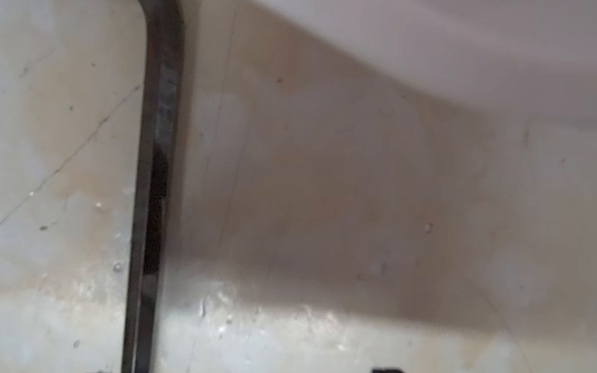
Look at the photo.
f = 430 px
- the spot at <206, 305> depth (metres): 0.117
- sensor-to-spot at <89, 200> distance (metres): 0.106
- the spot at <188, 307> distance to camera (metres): 0.117
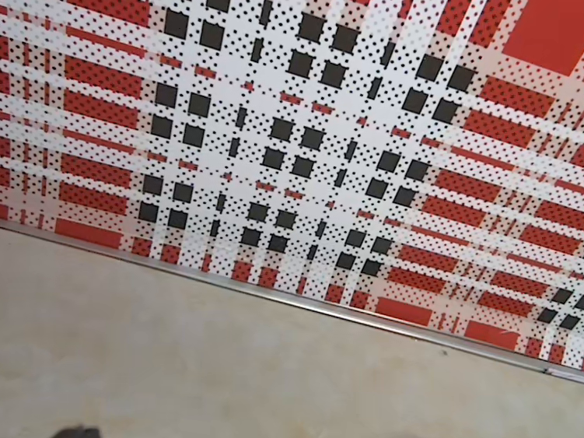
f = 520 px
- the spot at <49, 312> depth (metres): 0.494
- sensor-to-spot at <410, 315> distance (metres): 0.638
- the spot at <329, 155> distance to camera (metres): 0.511
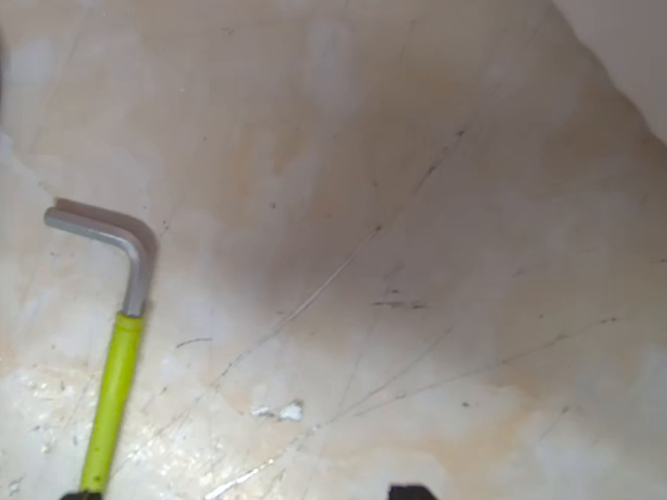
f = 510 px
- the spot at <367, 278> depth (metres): 0.153
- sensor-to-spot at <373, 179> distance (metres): 0.150
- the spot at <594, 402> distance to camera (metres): 0.169
